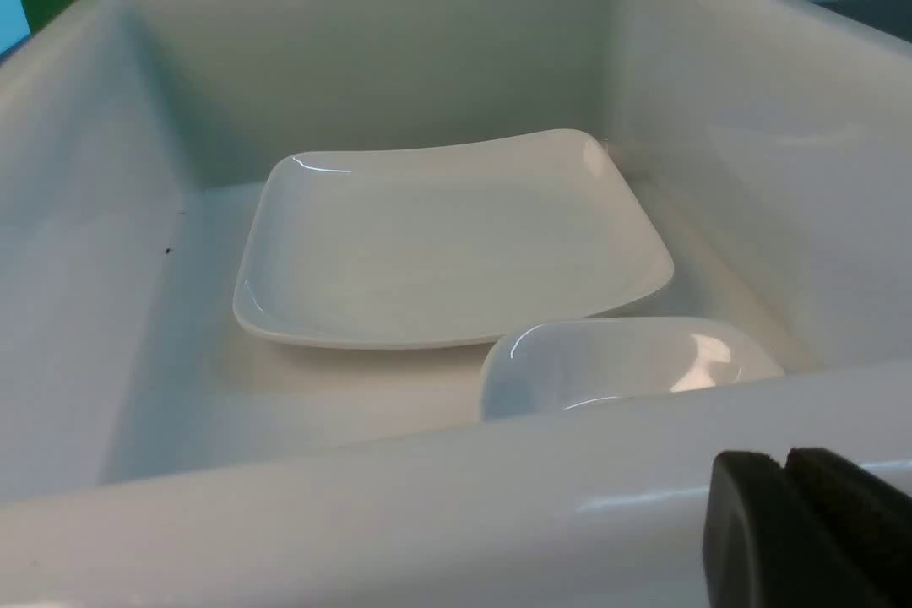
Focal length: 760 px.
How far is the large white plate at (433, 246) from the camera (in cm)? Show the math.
Real size ≈ 24.9 cm
Opposite edges: (241, 261), (651, 224)
Size in pixels = √((651 - 241)² + (261 - 224)²) = 412 px
Depth = focal length × real size / size in pixels = 760 × 24.9 / 412 = 45.9 cm
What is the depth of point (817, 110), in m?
0.367
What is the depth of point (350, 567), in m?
0.130
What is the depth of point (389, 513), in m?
0.138
